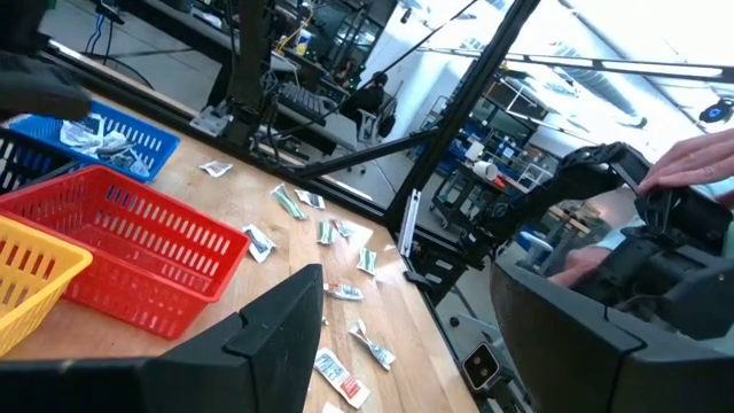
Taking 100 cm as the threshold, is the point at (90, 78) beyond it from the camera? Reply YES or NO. NO.
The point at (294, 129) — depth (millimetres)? 976 mm.
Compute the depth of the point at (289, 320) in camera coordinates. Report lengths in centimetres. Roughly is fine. 8 cm.
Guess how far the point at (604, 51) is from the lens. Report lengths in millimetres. 3721 mm.
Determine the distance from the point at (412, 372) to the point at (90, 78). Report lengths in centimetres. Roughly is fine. 68 cm.
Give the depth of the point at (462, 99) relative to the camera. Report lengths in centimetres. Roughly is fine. 75 cm.
